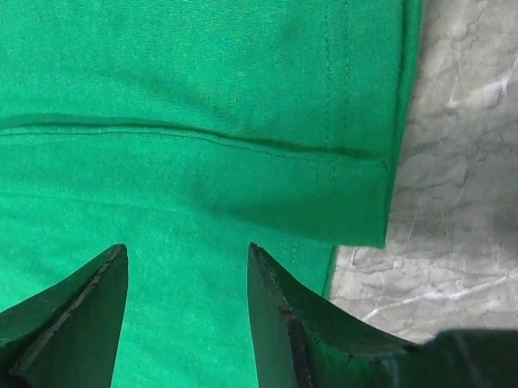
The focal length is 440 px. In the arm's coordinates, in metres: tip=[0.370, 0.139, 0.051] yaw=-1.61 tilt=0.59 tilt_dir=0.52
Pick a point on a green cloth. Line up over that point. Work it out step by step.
Green cloth: pixel (185, 102)
Going straight down, the gripper lands at: (217, 218)
Error right in the picture ~ -0.014 m
Error up in the picture ~ 0.044 m
Picture right, in the arm's axes = (cos(yaw), sin(yaw)) = (cos(-1.61), sin(-1.61)) = (-0.039, -0.999)
Picture up, in the arm's axes = (-sin(yaw), cos(yaw)) = (0.999, -0.039)
Move = error right * picture right + error up * picture up = -0.014 * (-0.039, -0.999) + 0.044 * (0.999, -0.039) = (0.045, 0.012) m
New position = tip + move = (0.370, 0.139) + (0.045, 0.012) = (0.415, 0.151) m
Distance to move = sqrt(0.045**2 + 0.012**2) = 0.047 m
Already lined up (within 0.02 m)? 0.047 >= 0.02, so no
